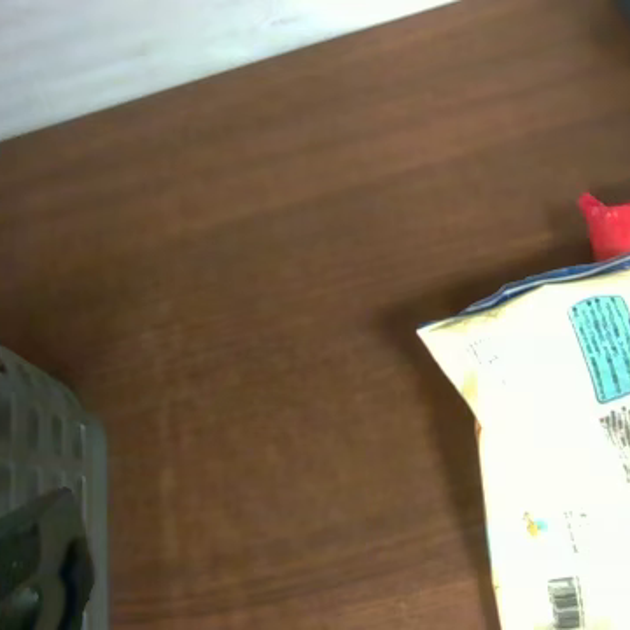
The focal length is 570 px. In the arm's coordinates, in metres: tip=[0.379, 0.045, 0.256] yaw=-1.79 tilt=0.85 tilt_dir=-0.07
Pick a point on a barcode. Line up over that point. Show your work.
Barcode: pixel (562, 587)
Going straight down, the gripper lands at: (438, 534)
Error right in the image ~ 0.065 m
Error up in the image ~ -0.026 m
Image right, in the arm's axes = (cos(yaw), sin(yaw)) = (cos(-1.79), sin(-1.79)) = (-0.217, -0.976)
Image up, in the arm's axes = (-sin(yaw), cos(yaw)) = (0.976, -0.217)
Move = error right * image right + error up * image up = 0.065 * (-0.217, -0.976) + (-0.026) * (0.976, -0.217) = (-0.039, -0.058) m
Goal = tip + move = (0.379, 0.045) + (-0.039, -0.058) = (0.340, -0.013) m
Length of the move = sqrt((-0.039)**2 + (-0.058)**2) = 0.070 m
Lined up to begin with (within 0.02 m)? 0.070 >= 0.02, so no
